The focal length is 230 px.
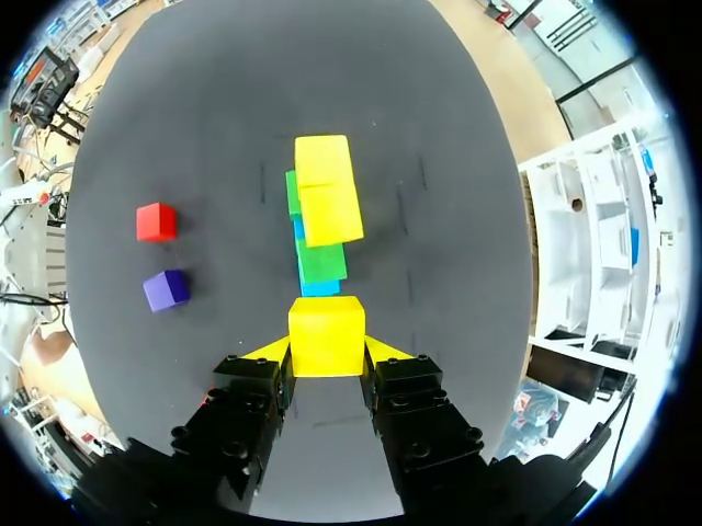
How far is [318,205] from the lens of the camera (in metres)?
0.117

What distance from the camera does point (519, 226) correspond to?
0.774 feet

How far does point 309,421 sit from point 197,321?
15.3cm

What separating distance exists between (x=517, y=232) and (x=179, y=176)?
0.402 m

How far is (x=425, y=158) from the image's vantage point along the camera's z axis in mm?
220

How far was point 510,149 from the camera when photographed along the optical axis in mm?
239

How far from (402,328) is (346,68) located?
0.988ft

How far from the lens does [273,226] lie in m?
0.199

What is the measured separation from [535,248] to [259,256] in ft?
5.006

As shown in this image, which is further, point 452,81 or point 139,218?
point 452,81

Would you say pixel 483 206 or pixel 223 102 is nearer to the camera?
pixel 223 102

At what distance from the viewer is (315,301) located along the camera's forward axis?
0.100 m

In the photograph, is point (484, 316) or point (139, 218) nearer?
point (139, 218)

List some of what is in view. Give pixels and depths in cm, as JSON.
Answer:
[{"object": "uncovered green cube", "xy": [320, 262], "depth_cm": 14.6}]

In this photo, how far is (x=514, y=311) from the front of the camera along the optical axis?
0.763 ft

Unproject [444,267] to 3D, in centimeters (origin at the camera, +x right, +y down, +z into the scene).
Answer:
(11.1, 1.3, 21.9)

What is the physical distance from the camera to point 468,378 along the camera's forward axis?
22.2 cm

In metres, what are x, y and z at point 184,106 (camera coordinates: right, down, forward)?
(-0.178, -0.175, 0.187)
